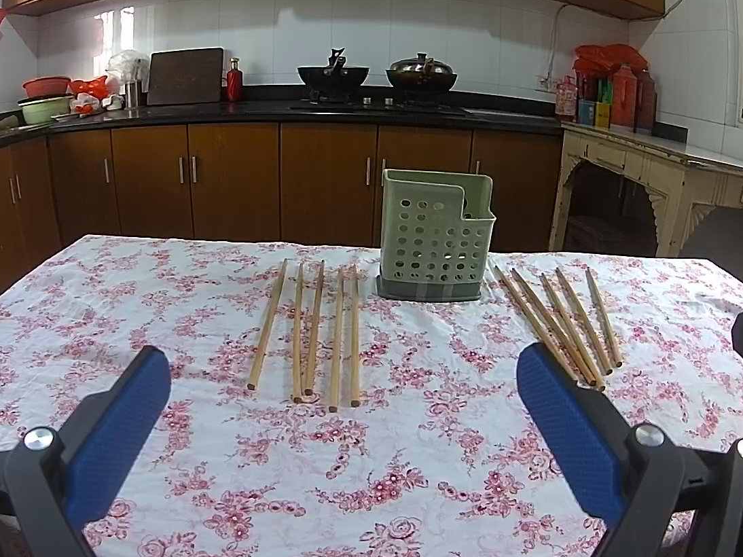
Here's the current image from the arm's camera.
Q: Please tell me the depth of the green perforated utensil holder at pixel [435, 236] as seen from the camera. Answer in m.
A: Roughly 0.457 metres.
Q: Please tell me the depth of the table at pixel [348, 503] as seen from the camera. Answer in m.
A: Roughly 0.227 metres.
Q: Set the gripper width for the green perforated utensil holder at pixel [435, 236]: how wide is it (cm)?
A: Roughly 12.8 centimetres.
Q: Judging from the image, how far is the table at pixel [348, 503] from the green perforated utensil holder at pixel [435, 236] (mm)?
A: Roughly 302 millimetres.
